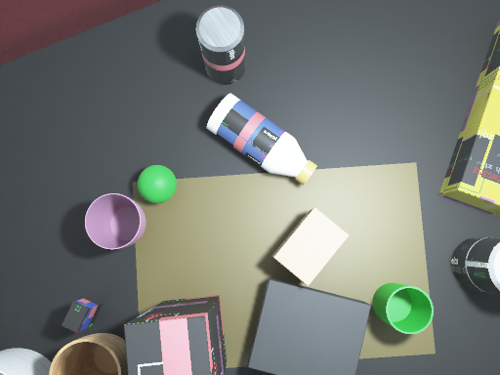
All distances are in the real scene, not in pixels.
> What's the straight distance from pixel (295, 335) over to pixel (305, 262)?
9.1 centimetres
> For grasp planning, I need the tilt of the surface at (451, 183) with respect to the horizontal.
90 deg
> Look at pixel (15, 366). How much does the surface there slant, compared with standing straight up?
2 deg
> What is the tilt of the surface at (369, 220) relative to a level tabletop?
0 deg
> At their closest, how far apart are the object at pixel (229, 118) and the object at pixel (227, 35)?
2.0 centimetres
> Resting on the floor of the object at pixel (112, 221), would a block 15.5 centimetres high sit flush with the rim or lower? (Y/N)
N
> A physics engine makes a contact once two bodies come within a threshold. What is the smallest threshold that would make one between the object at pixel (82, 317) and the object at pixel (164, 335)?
7.7 centimetres
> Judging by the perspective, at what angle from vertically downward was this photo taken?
6 deg
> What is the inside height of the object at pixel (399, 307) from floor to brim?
7.6 centimetres
